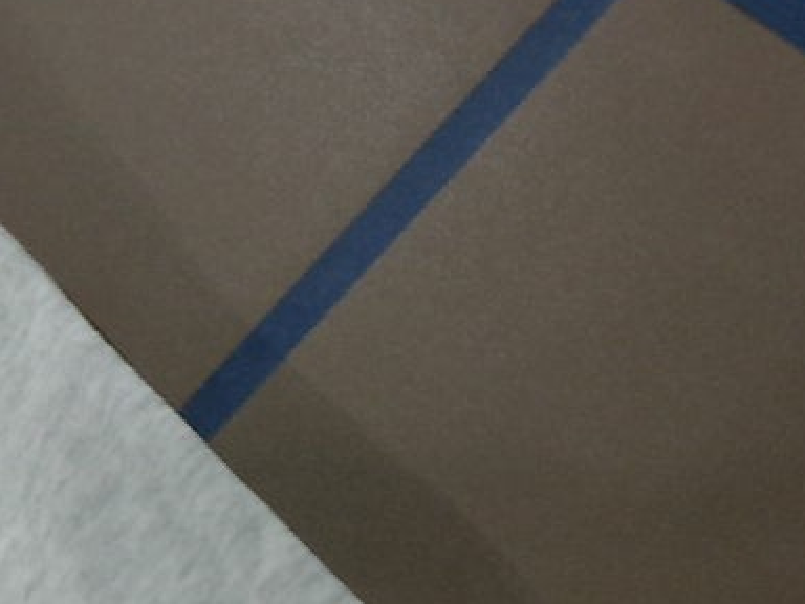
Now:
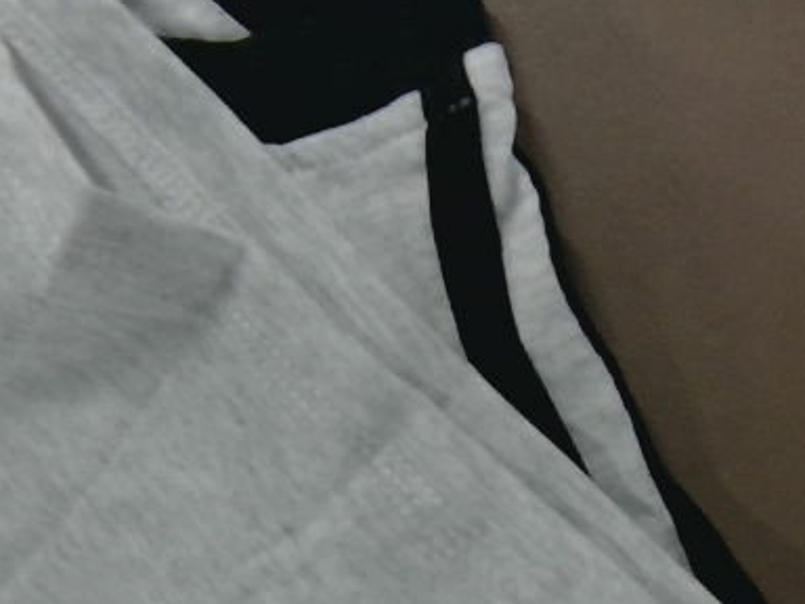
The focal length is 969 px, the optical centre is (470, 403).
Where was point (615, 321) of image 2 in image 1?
out of view
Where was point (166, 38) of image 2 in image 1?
out of view
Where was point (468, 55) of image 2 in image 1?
out of view
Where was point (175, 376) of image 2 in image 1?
out of view
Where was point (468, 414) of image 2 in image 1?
out of view
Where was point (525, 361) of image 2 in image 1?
out of view
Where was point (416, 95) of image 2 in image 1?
out of view
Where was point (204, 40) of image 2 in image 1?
out of view
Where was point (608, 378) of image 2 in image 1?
out of view
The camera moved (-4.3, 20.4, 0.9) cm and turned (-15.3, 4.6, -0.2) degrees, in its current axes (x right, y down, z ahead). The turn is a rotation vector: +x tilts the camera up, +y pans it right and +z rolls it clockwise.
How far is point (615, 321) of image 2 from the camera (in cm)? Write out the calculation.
In image 1: out of view, so can't triangulate
Depth by eye ≈ 18.0 cm
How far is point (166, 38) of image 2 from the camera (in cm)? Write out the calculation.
In image 1: out of view, so can't triangulate
Depth by eye ≈ 19.3 cm
